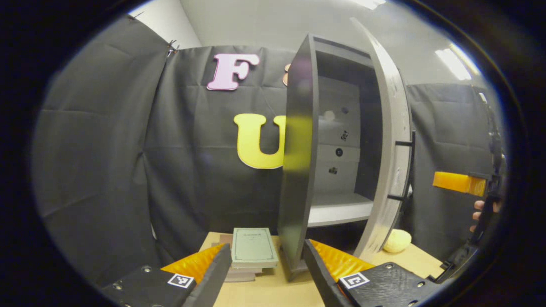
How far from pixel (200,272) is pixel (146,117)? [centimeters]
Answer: 92.5
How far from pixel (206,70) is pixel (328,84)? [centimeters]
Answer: 73.7
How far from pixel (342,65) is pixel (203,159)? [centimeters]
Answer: 81.3
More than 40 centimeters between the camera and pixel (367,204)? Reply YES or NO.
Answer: YES.
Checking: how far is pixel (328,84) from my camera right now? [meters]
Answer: 0.704
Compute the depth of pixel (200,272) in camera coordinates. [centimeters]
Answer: 7.5
